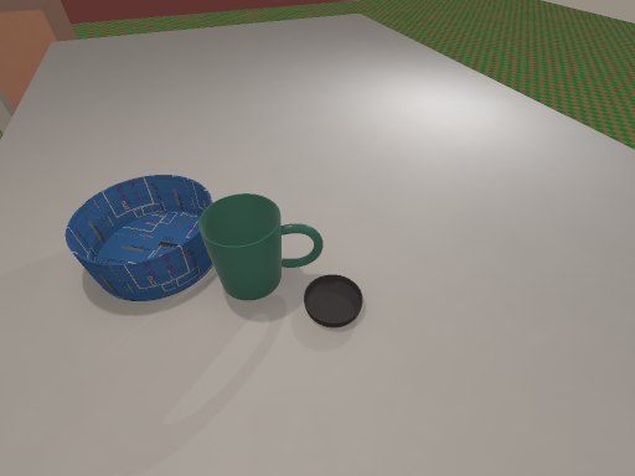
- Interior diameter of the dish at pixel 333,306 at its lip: 6.0 cm
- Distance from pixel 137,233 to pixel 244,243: 14.5 cm
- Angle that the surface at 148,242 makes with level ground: 0 degrees
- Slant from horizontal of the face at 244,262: 87 degrees
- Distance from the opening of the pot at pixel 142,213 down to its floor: 5.5 cm
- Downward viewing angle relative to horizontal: 45 degrees
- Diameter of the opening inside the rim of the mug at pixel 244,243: 7.6 cm
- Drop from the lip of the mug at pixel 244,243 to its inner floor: 8.5 cm
